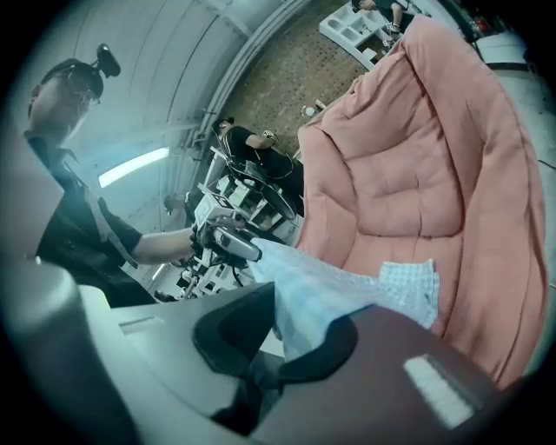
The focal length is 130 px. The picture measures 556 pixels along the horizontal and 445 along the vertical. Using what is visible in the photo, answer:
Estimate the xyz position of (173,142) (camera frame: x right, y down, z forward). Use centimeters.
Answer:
(-215.2, -150.9, 192.6)

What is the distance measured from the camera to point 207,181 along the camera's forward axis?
2533 millimetres

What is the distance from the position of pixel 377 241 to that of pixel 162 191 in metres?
3.77

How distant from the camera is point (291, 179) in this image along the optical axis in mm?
1194

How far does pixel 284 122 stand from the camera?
2126 mm

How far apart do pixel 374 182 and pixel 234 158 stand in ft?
3.53

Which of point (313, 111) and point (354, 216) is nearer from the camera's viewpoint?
point (354, 216)

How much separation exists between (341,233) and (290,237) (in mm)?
1633

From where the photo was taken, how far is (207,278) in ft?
3.35

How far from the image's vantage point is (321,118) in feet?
1.45

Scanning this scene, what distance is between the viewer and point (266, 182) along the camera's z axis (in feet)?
3.84

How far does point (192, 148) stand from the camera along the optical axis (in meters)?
2.32

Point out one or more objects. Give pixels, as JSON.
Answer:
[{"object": "cloth", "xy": [347, 291]}]

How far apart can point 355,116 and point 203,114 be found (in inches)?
129.83

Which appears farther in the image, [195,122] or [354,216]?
[195,122]

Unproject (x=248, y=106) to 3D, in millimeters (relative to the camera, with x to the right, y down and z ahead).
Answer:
(-651, -2152, 2021)

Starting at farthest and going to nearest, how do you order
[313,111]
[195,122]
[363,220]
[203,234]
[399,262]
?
[195,122]
[313,111]
[363,220]
[399,262]
[203,234]

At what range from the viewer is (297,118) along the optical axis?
2035mm
